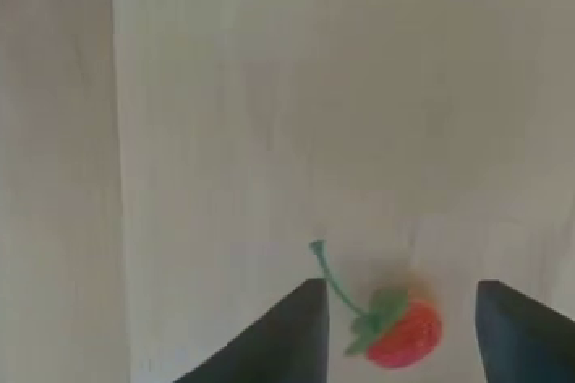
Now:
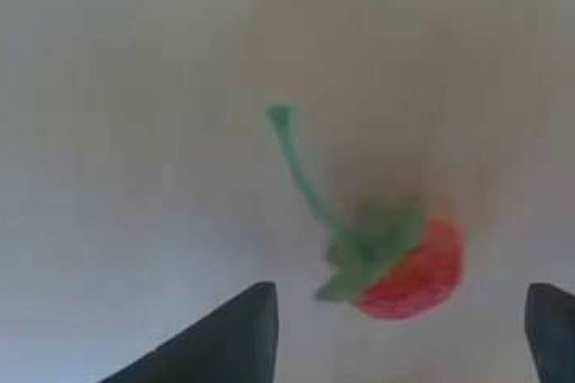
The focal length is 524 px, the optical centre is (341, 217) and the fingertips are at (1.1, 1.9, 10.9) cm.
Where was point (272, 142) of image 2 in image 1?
[313, 261]
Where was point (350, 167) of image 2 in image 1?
[362, 271]
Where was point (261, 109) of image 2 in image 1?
[306, 243]
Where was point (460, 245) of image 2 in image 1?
[435, 318]
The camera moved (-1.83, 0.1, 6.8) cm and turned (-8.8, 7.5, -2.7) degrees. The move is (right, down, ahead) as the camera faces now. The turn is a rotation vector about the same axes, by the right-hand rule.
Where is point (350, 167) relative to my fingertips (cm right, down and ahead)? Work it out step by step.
In image 1: (362, 271)
Lens distortion: small
Corrected for the turn = (362, 271) rotated by (8.8, -7.5, 2.7) degrees = (293, 190)
Shift in x = 293 - 350 = -57 px
Pixels from centre = 293 - 341 = -48 px
Depth = (focal length * move right - pixels from centre * move ahead) / shift = (524 * (-1.83) - (-48) * 6.8) / (-57) = (-958.92 - (-326.4)) / (-57) = -632.52 / (-57) = 11.1 cm
Right of the camera = (x - centre x) * depth / focal length = (350 - 341) * 11.1 / 524 = 0.2 cm
Down from the camera = (y - centre y) * depth / focal length = (167 - 217) * 11.1 / 524 = -1.1 cm
Offset = (right, down, depth) - fingertips = (0.2, -1.1, 11.1) - (1.1, 1.9, 10.9) = (-0.9, -3.0, 0.2) cm
Between the fingers? no
